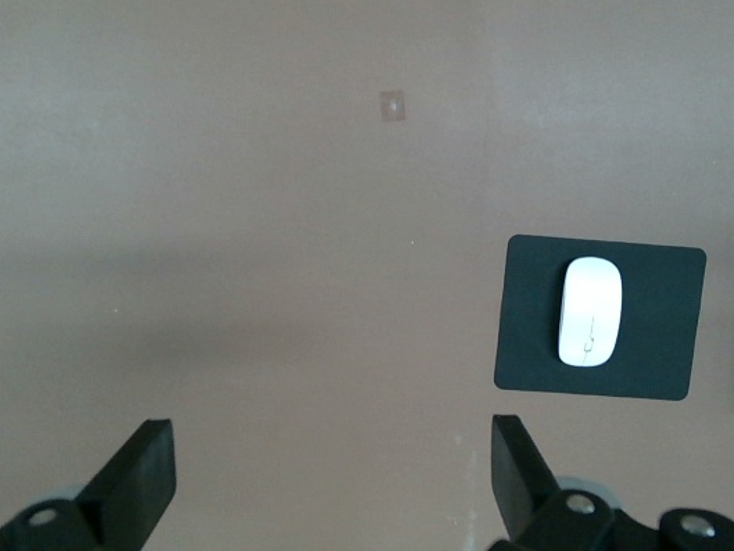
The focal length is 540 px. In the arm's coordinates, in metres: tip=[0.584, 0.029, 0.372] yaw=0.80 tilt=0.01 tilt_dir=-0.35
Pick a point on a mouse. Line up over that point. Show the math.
Mouse: pixel (591, 290)
Going straight down, the gripper lands at: (357, 247)
Offset right in the image ≈ 0.231 m
Offset up in the image ≈ -0.046 m
Image right, in the arm's axes = (cos(yaw), sin(yaw)) = (cos(0.80), sin(0.80)) = (0.697, 0.717)
Image up, in the arm's axes = (-sin(yaw), cos(yaw)) = (-0.717, 0.697)
Move = offset right × image right + offset up × image up = 0.231 × (0.697, 0.717) + (-0.046) × (-0.717, 0.697) = (0.194, 0.134) m
New position = tip + move = (0.584, 0.029) + (0.194, 0.134) = (0.778, 0.163) m
Distance to move = √(0.194² + 0.134²) = 0.236 m
Already lined up (within 0.02 m)? 0.236 ≥ 0.02, so no
